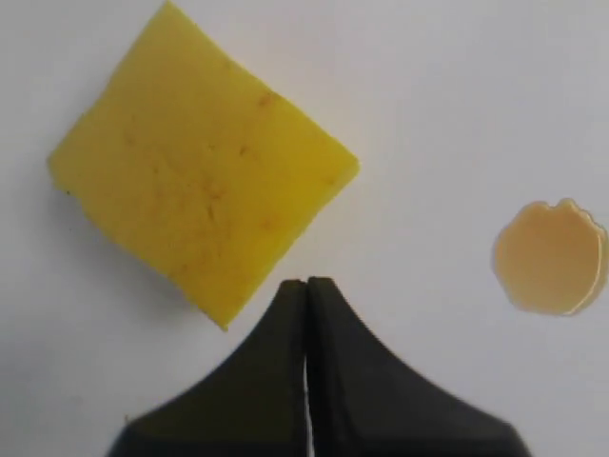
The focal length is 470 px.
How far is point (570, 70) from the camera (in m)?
0.234
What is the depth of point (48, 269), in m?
0.291
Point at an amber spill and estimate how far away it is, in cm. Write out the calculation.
Location: (550, 257)
Edge pixels: (550, 205), (550, 314)
Apparent size = 314 − 205 = 109 px
Physical size ≈ 5.5 cm
Distance = focal length × physical size / apparent size = 470 × 5.5 / 109 = 23.7 cm
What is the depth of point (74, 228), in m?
0.288
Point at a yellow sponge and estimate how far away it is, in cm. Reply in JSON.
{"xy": [201, 175], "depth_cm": 20.9}
